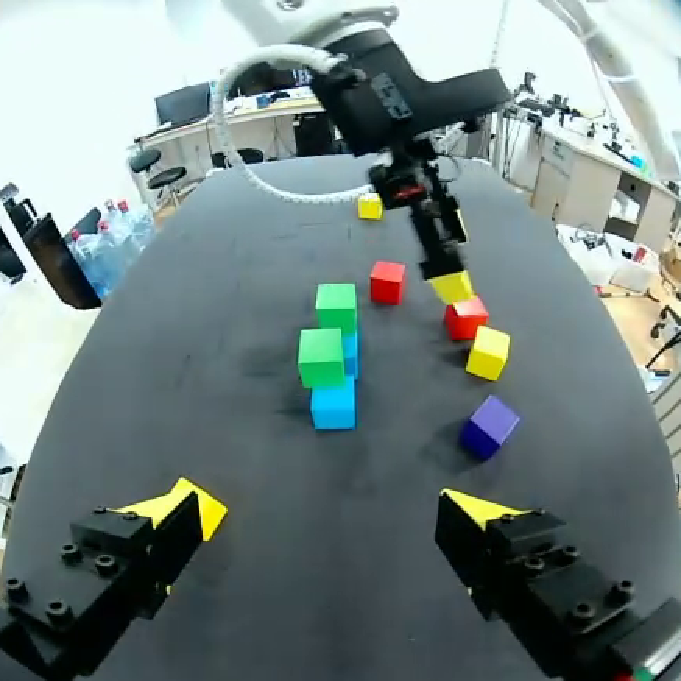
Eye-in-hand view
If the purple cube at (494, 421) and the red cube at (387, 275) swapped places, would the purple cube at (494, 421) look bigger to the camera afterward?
no
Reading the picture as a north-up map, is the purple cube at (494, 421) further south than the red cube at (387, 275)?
yes
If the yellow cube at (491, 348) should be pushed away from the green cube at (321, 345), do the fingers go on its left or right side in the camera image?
left
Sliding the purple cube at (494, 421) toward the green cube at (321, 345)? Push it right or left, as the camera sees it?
left
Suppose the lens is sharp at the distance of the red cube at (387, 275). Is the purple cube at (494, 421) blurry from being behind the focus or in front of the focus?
in front of the focus
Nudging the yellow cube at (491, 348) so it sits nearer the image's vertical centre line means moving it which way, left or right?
left
